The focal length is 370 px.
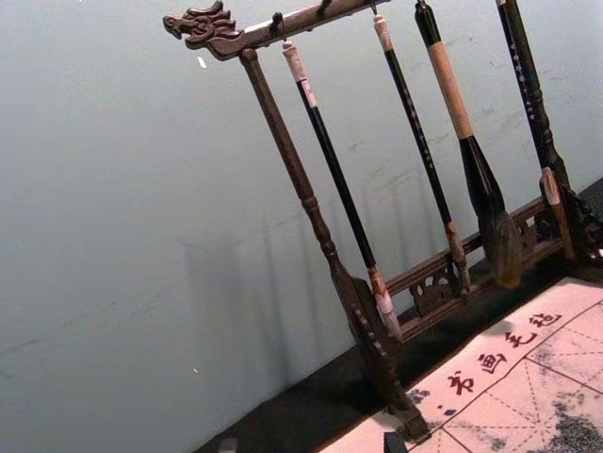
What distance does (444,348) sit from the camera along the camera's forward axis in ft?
0.90

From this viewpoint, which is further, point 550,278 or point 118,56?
point 118,56

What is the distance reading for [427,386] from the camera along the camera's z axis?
25.4cm

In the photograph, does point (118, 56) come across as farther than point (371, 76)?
No

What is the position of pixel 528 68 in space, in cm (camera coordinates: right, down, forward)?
(17.1, -11.5, 27.9)

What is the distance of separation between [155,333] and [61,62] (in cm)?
25.6

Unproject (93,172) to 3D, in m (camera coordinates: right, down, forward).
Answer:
(-0.186, -0.043, 0.327)

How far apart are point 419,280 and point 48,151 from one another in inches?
12.79

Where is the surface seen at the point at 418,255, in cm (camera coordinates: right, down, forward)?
(13.9, 4.1, 44.5)

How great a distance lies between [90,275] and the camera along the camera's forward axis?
0.34m

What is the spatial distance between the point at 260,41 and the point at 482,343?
25.3cm

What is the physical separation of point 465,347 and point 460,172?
0.25m

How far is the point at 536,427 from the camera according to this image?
199mm

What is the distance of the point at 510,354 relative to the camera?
0.24 metres

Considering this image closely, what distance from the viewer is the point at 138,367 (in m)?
0.36

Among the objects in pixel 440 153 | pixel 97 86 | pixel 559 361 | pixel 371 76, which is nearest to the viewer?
pixel 559 361

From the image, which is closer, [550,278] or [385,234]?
[550,278]

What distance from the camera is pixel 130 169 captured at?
33.6 centimetres

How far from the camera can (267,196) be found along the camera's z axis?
1.250ft

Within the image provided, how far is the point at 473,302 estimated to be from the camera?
29.1 centimetres

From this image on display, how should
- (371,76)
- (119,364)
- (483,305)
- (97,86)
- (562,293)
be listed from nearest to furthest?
(562,293)
(483,305)
(97,86)
(119,364)
(371,76)

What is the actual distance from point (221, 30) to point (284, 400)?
11.06 inches

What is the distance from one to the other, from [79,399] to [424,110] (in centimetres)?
46.5
